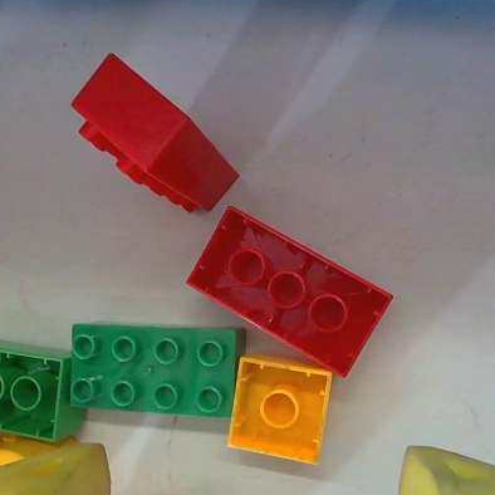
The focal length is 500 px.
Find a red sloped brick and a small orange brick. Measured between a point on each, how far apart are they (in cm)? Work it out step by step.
Red sloped brick: at (155, 132), depth ≈ 13.4 cm
Small orange brick: at (280, 408), depth ≈ 17.3 cm
Offset in the image plane ≈ 9.2 cm
Depth offset = 17.3 - 13.4 = 3.9 cm
Distance = sqrt(offset in the image plane^2 + depth offset^2) = sqrt(9.2^2 + 3.9^2) = 10.0 cm
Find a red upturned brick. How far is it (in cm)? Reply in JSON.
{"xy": [289, 287], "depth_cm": 17.0}
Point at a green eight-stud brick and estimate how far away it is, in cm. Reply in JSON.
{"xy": [157, 368], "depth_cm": 17.8}
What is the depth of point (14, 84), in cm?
21.5
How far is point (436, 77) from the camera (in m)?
0.181
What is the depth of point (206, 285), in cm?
17.4
